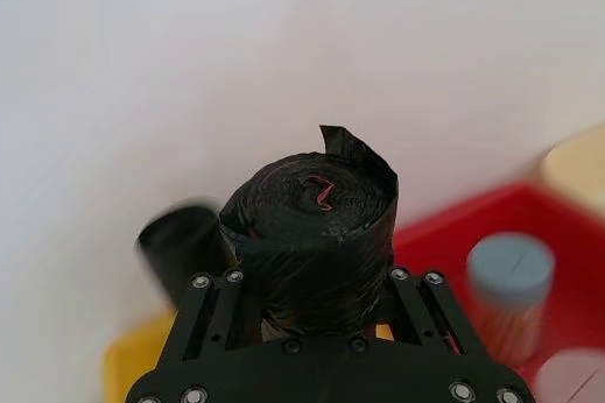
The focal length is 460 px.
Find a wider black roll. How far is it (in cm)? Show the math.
Pixel: (308, 226)
Edges: (254, 290), (397, 189)
Span in pixels = √((397 − 254)² + (290 − 189)²) = 175 px
Real span ≈ 5.6 cm
Depth = focal length × real span ÷ span in pixels = 460 × 5.6 ÷ 175 = 14.7 cm
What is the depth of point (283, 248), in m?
0.14
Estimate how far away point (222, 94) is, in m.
0.28
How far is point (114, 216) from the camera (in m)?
0.28
